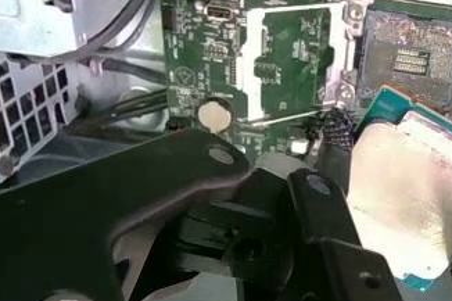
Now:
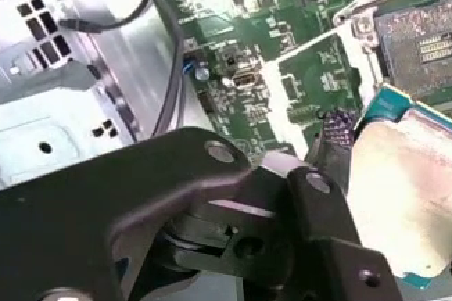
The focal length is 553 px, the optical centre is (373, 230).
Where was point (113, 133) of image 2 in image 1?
[66, 10]
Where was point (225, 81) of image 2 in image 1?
[197, 5]
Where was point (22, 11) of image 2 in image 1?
out of view
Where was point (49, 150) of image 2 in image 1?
out of view
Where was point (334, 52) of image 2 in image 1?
[317, 24]
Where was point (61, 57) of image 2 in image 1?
out of view
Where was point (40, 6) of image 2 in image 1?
out of view
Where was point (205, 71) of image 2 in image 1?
out of view
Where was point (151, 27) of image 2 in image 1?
out of view
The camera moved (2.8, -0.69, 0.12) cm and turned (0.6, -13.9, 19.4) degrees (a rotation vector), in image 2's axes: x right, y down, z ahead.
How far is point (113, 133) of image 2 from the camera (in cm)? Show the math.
In image 1: (66, 10)
Lens distortion: too large to triangulate
Depth by eye ≈ 25.5 cm
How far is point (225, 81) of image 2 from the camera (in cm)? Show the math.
In image 1: (197, 5)
Lens distortion: small
Corrected for the turn = (197, 5) rotated by (-0.6, 13.9, -19.4) degrees = (276, 70)
Parallax in x = 276 − 225 = 51 px
Pixels from centre = 276 − 373 = -97 px
Depth = (focal length × move right − pixels from centre × move ahead) / parallax = (553 × 2.8 − (-97) × 0.12) / 51 = (1548.4 − (-11.64)) / 51 = 1560.04 / 51 = 30.6 cm
